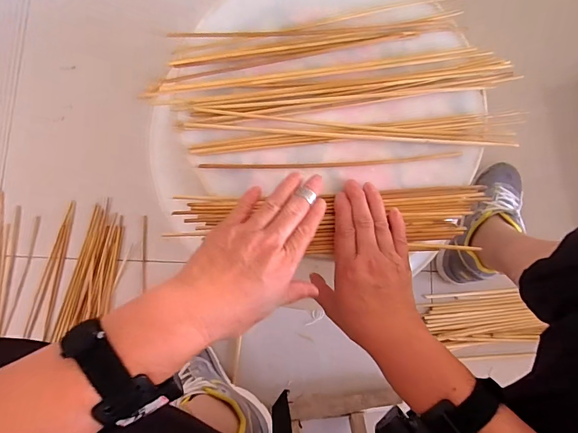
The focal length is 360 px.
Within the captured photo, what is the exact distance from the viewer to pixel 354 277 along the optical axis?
13.66 inches

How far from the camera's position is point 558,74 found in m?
0.902

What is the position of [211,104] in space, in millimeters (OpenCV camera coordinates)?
(-80, -117, 378)

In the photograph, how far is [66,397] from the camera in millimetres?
238

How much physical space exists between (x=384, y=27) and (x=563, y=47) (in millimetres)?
750

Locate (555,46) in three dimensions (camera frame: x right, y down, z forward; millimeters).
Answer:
(643, -411, 878)

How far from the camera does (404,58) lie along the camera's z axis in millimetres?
406

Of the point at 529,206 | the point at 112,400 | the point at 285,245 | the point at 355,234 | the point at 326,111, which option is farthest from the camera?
the point at 529,206

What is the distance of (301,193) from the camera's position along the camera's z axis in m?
0.334

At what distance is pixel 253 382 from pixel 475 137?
0.511 m

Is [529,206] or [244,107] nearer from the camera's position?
[244,107]

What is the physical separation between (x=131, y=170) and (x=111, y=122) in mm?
98

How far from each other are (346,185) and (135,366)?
249 mm

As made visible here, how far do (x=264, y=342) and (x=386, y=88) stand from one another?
46.3cm

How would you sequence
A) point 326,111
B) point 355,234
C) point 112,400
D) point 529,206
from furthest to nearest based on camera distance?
point 529,206, point 326,111, point 355,234, point 112,400

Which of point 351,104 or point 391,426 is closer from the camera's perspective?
point 391,426

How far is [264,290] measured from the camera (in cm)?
28.9

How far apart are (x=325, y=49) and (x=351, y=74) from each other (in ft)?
0.130

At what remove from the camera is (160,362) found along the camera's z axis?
244mm

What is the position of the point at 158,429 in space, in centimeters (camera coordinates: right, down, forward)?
(-13.0, 21.2, 36.1)

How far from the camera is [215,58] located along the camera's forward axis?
1.273ft

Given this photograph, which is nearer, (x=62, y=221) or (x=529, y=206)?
(x=62, y=221)

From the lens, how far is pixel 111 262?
2.147ft
